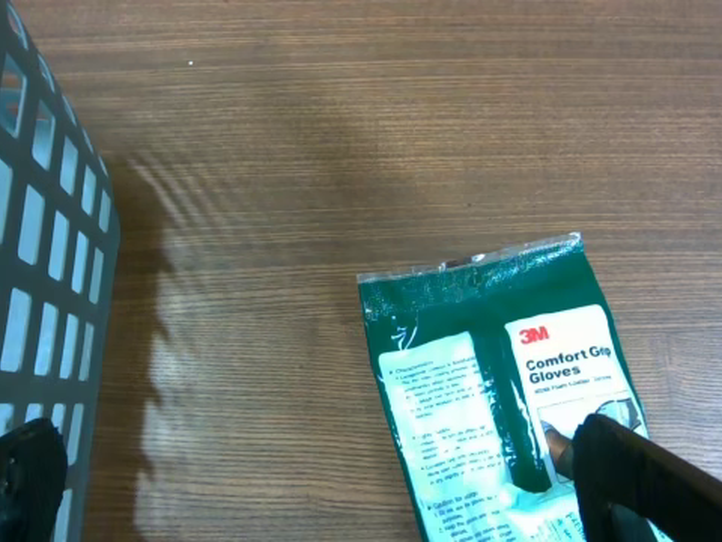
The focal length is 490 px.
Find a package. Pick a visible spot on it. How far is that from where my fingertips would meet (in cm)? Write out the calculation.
Where the fingertips would meet: at (316, 445), depth ≈ 9.5 cm
Package: at (497, 359), depth ≈ 25.9 cm
Ahead = object depth - fingertip depth = 25.9 - 9.5 = 16.4 cm
Right of the fingertips ≈ 9.4 cm
Down from the fingertips ≈ 1.2 cm
Total distance = sqrt(ahead^2 + right^2 + down^2) = sqrt(16.4^2 + 9.4^2 + 1.2^2) = 18.9 cm
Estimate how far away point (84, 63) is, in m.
0.328
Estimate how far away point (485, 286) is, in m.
0.273
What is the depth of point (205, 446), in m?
0.262
